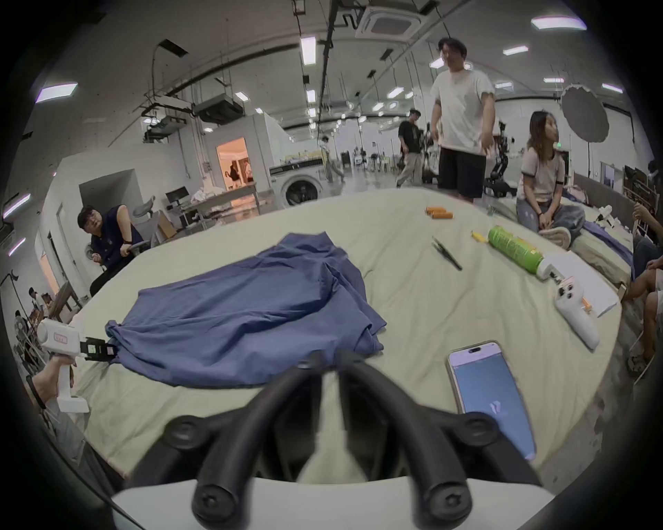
What depth would a depth sensor at the camera report for the spot at pixel (290, 339)?
Somewhere near 0.24m.

From this vantage point, how far off is the spot at pixel (382, 166)?
It's about 7.46m away.

Compared with the spot at pixel (489, 322), is the spot at pixel (159, 237) farther from the camera?
yes

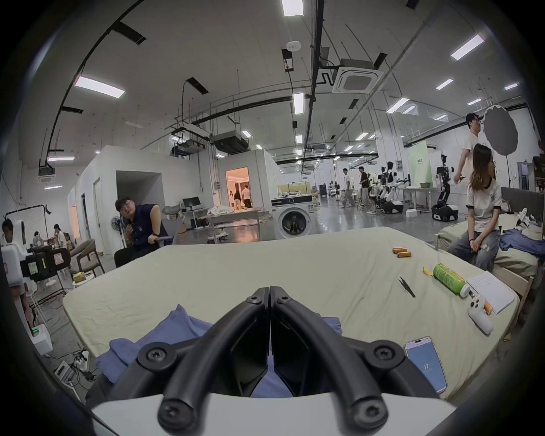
What depth would a depth sensor at the camera report for the spot at pixel (392, 243)?
Somewhere near 0.74m.

From this vantage point, how far off is the spot at pixel (259, 95)?
It's about 5.44m away.

Compared with the spot at pixel (182, 150), is the spot at pixel (238, 270) farther from the camera?
no

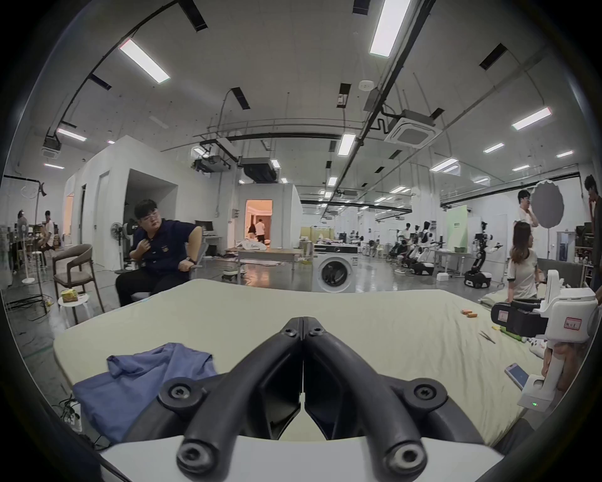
What depth would a depth sensor at the camera report for the spot at pixel (212, 121)?
Somewhere near 5.45m.

From this vantage point, how far off is the spot at pixel (249, 107)?
It's about 4.90m away.

Compared with the spot at pixel (361, 101), is the spot at pixel (199, 164) farther from the camera?
yes

